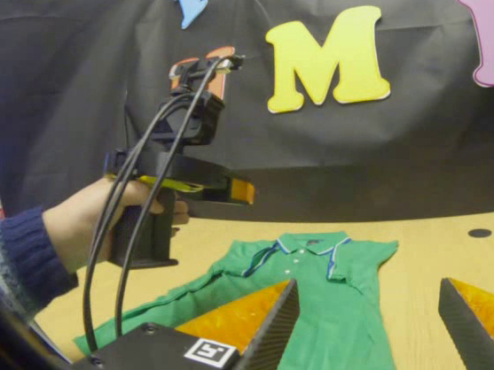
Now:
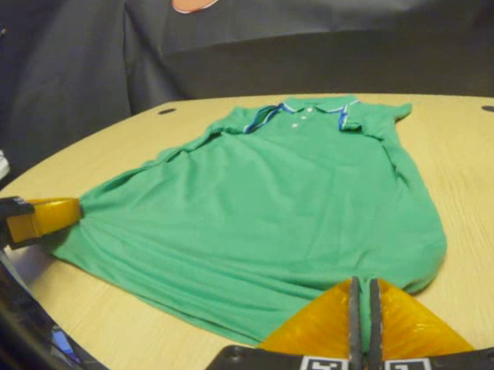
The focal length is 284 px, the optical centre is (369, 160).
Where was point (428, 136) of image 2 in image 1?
[408, 279]
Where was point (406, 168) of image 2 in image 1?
[377, 329]
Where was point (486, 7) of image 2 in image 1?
[468, 124]
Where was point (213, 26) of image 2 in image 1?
[210, 149]
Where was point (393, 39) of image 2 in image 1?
[379, 168]
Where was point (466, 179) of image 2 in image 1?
[433, 338]
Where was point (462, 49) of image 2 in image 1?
[448, 171]
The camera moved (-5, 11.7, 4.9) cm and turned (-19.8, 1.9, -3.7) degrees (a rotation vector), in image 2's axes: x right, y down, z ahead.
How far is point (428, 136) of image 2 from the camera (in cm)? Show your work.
Same point in image 1: (408, 279)
Lens distortion: too large to triangulate
Estimated depth ≈ 41.5 cm
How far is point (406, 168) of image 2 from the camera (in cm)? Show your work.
Same point in image 1: (377, 329)
Lens distortion: too large to triangulate
Estimated depth ≈ 30.4 cm
